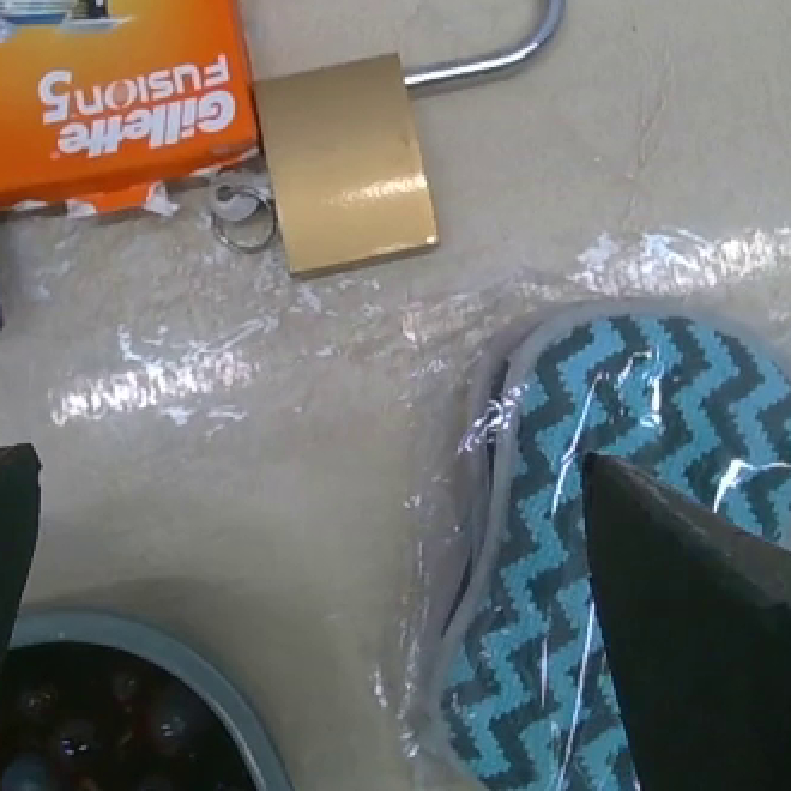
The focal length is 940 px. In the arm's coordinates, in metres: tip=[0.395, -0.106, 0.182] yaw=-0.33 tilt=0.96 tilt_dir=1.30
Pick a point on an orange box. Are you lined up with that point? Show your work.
Orange box: pixel (94, 73)
Where the gripper would land if lowered straight down: (361, 452)
Gap right in the image ≈ -0.086 m
Gap up in the image ≈ 0.123 m
Image right, in the arm's axes = (cos(yaw), sin(yaw)) = (cos(-0.33), sin(-0.33)) = (0.946, -0.324)
Image up, in the arm's axes = (-sin(yaw), cos(yaw)) = (0.324, 0.946)
Move = gap right × image right + gap up × image up = -0.086 × (0.946, -0.324) + 0.123 × (0.324, 0.946) = (-0.042, 0.144) m
Target = tip + move = (0.395, -0.106) + (-0.042, 0.144) = (0.353, 0.038) m
Length of the move = √((-0.042)² + 0.144²) = 0.150 m
Lined up (within 0.02 m)? 0.150 ≥ 0.02, so no
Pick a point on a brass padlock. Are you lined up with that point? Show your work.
Brass padlock: pixel (339, 130)
Where the gripper would land if lowered straight down: (361, 452)
Gap right in the image ≈ -0.006 m
Gap up in the image ≈ 0.105 m
Image right, in the arm's axes = (cos(yaw), sin(yaw)) = (cos(-0.33), sin(-0.33)) = (0.946, -0.324)
Image up, in the arm's axes = (-sin(yaw), cos(yaw)) = (0.324, 0.946)
Move = gap right × image right + gap up × image up = -0.006 × (0.946, -0.324) + 0.105 × (0.324, 0.946) = (0.028, 0.101) m
Target = tip + move = (0.395, -0.106) + (0.028, 0.101) = (0.423, -0.005) m
Length of the move = √(0.028² + 0.101²) = 0.105 m
Lined up (within 0.02 m)? 0.105 ≥ 0.02, so no
